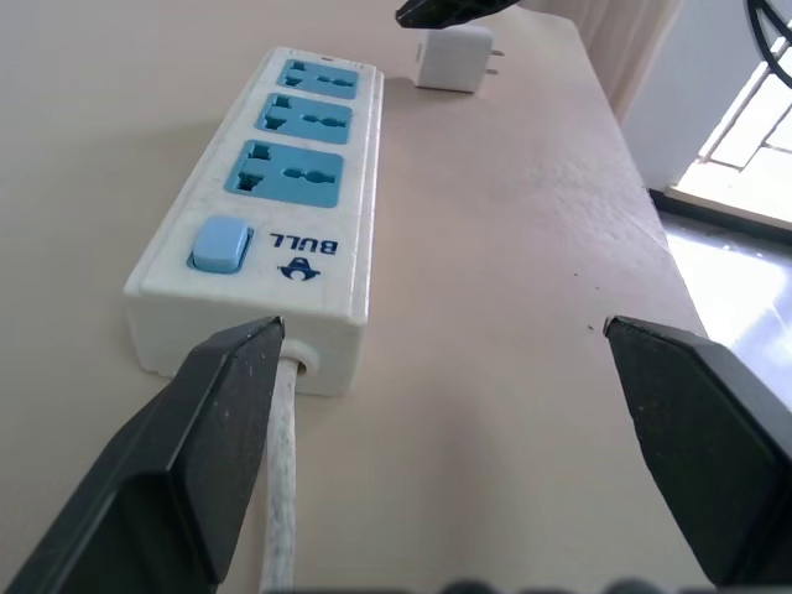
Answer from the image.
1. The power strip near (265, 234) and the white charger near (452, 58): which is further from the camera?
white charger
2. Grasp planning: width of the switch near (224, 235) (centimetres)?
1.2
